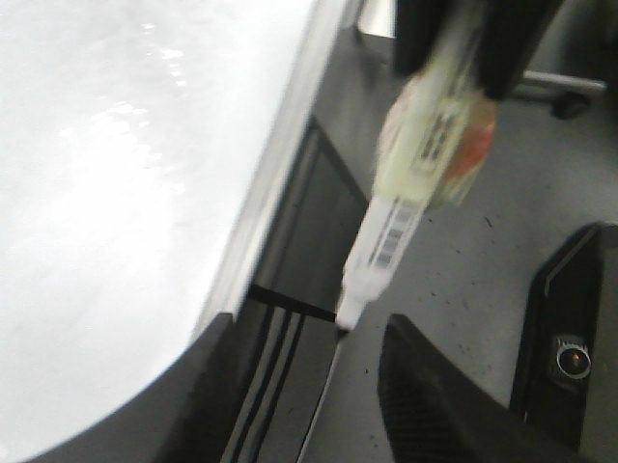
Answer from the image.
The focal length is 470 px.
Question: What's the 3D distance point (105, 90) to point (290, 94)?
Answer: Looks like 10.1cm.

Question: point (379, 314) further than 76cm from cam
(yes/no)
Answer: yes

Question: Where along the depth axis is point (58, 430), counting from the camera?
Answer: Maybe 23.0cm.

Question: How far away does point (584, 405) sit from the point where this was shot?
Answer: Looks like 74.1cm.

Question: From where this photo was taken, how far away is point (290, 94)?
Answer: Estimated at 28.3cm.

Question: camera to point (281, 180) distance pls
Answer: Maybe 27.7cm.

